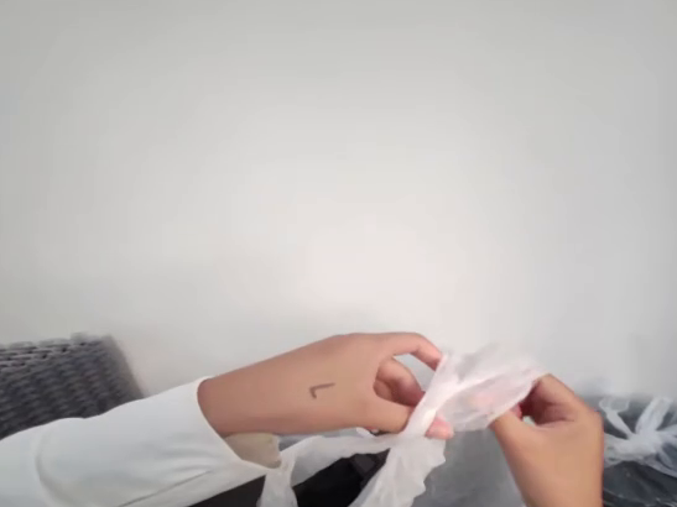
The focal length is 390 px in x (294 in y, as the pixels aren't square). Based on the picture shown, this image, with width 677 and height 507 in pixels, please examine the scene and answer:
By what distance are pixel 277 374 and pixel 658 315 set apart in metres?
0.639

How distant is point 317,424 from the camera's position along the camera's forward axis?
17.4 centimetres

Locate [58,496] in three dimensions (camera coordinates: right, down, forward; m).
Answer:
(-0.125, 0.143, 0.160)

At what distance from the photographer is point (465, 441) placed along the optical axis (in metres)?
0.275

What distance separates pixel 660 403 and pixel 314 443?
1.626 feet

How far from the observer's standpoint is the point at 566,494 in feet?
0.582

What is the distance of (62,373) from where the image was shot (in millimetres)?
640

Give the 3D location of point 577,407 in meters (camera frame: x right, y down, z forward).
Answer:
(0.147, 0.124, 0.207)

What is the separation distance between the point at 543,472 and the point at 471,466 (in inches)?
4.31

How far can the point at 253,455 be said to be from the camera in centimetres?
21.2

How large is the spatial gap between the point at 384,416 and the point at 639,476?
18.95 inches

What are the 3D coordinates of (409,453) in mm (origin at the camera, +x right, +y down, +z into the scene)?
(43, 164, 212)

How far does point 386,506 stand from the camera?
224 mm

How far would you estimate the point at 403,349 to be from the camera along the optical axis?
0.724 feet

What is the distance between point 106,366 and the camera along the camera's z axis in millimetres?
718

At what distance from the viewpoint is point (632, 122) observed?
1.793 feet
